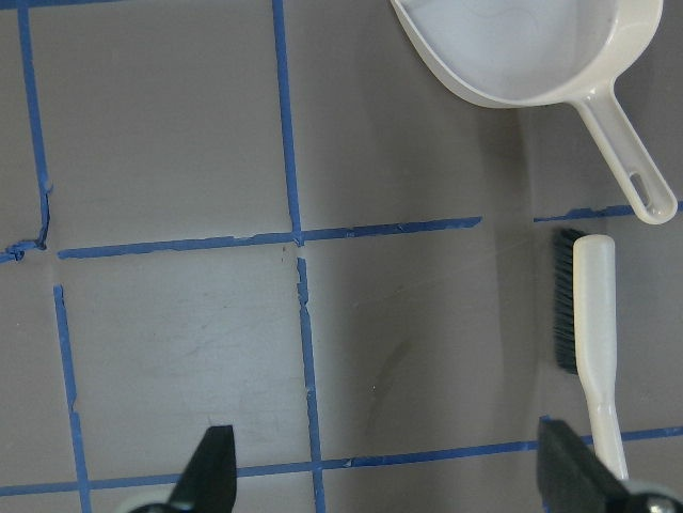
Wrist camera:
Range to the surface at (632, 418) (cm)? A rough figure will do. 52 cm
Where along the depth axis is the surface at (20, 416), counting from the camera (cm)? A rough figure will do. 50 cm
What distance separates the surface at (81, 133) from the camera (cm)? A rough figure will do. 48 cm
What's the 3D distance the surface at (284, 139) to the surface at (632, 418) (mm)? 463 mm
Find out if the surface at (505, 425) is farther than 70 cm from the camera Nope
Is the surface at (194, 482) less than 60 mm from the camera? Nope
